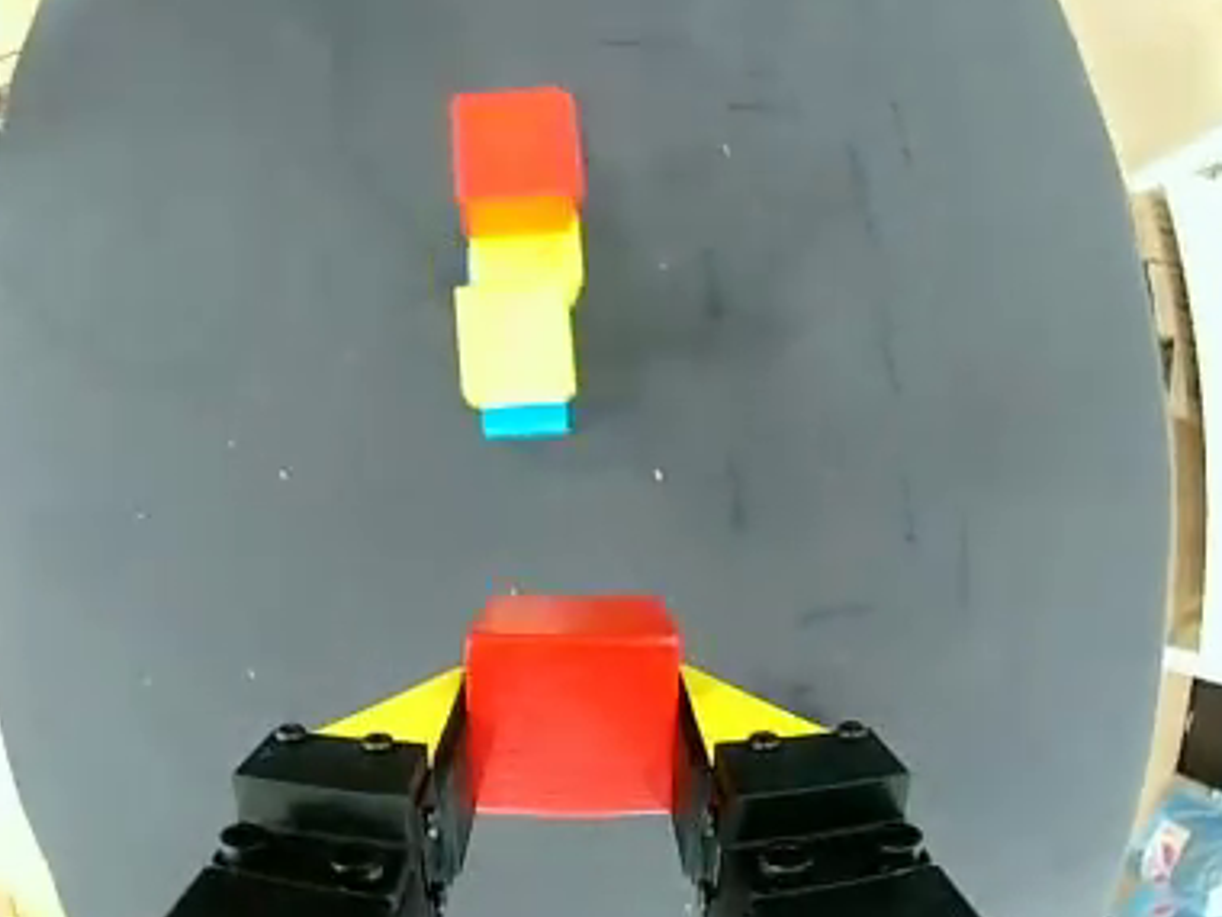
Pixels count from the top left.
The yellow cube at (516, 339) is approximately 31 mm in width.
